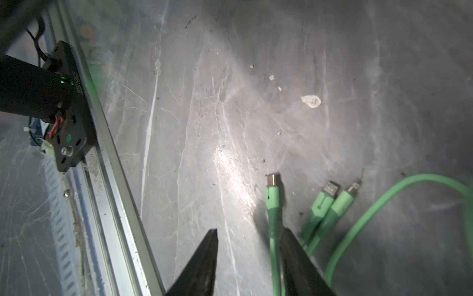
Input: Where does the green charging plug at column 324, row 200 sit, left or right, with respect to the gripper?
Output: right
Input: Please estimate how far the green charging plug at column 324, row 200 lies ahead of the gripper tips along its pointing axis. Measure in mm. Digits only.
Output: 17
